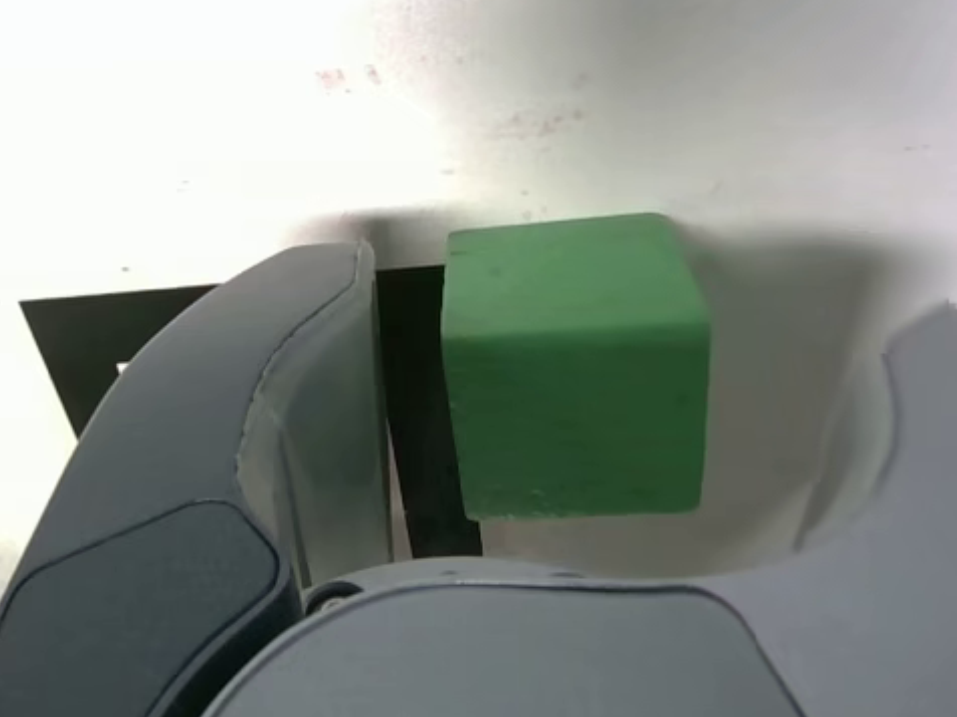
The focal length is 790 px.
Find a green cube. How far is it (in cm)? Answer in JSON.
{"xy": [573, 320], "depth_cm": 12.0}
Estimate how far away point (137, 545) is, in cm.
7.2
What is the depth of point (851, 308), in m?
0.153
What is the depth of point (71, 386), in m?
0.189
